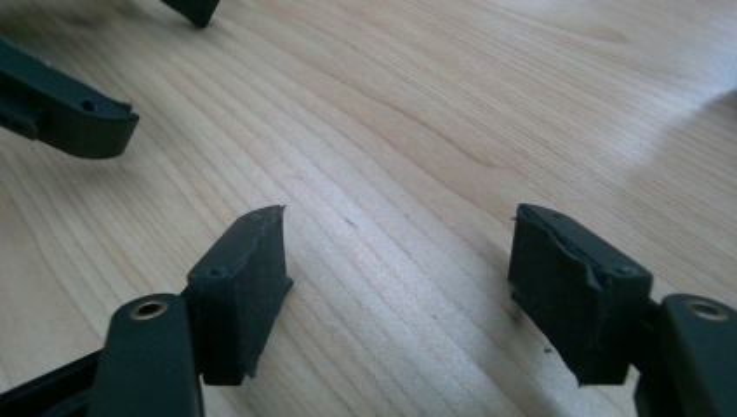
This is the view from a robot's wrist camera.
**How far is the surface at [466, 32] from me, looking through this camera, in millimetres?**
161 millimetres

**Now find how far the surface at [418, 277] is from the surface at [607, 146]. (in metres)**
0.083 metres

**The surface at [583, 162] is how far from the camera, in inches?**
4.9 inches

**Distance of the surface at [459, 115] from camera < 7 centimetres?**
nope

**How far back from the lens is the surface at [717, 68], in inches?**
5.8 inches

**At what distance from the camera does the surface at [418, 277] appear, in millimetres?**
106 millimetres

